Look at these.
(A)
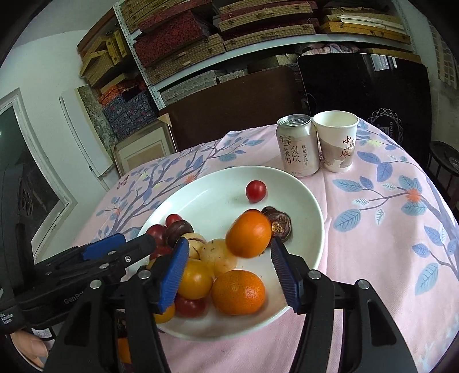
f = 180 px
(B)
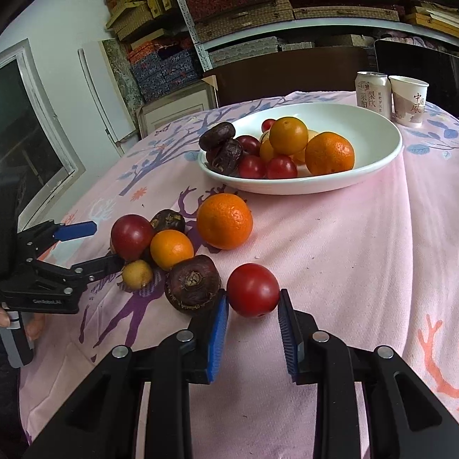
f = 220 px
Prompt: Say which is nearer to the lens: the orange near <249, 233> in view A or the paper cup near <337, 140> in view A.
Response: the orange

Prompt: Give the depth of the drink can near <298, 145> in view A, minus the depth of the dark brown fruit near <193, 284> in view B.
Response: 8.8 cm

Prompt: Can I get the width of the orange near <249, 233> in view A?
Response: about 4.0 cm

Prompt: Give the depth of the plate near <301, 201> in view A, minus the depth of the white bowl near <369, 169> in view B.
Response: 4.7 cm

